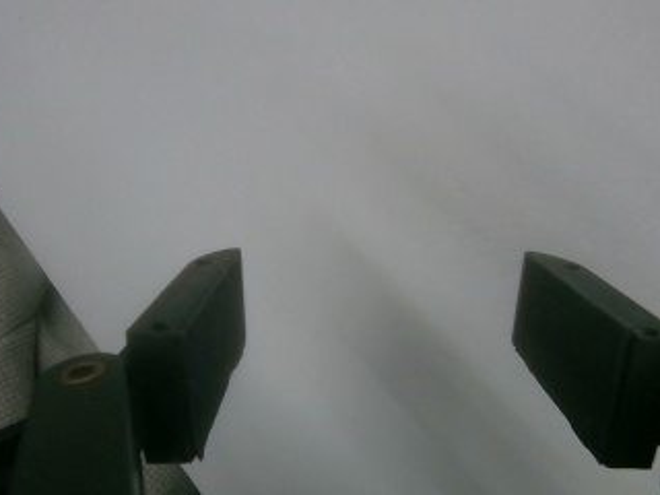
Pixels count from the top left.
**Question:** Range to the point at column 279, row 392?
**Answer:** Looks like 14.4 cm.

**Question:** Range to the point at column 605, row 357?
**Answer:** Looks like 7.0 cm.

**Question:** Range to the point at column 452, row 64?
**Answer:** Looks like 17.9 cm.

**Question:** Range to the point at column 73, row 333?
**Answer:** Looks like 22.8 cm.

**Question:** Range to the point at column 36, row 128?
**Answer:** Looks like 19.0 cm.

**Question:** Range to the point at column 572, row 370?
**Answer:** Looks like 7.7 cm.

